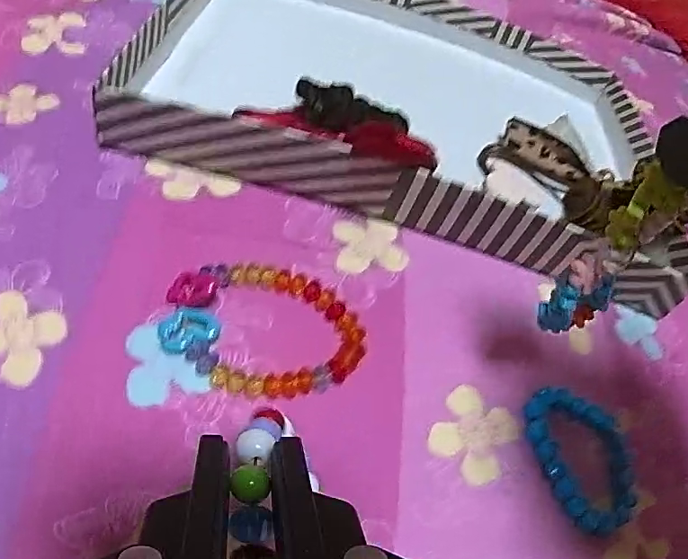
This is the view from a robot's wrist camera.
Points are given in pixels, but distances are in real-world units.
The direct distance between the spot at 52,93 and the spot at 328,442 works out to 0.241 m.
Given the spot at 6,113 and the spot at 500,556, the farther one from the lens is the spot at 6,113.
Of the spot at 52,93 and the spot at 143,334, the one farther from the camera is the spot at 52,93.
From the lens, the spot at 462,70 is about 0.386 m away.
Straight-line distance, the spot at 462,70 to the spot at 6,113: 0.307 m.
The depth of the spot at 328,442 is 0.193 m.
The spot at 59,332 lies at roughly 0.189 m from the camera.
